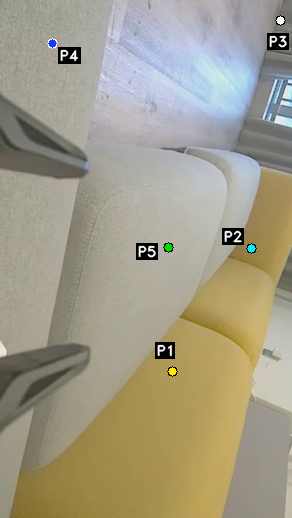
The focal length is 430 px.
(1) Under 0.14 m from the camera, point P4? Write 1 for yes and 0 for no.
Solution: 0
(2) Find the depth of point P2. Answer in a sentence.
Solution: I'd say 2.76 m.
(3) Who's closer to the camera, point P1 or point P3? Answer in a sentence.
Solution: Point P1 is closest.
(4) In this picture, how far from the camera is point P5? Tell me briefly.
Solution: 0.93 m from the camera.
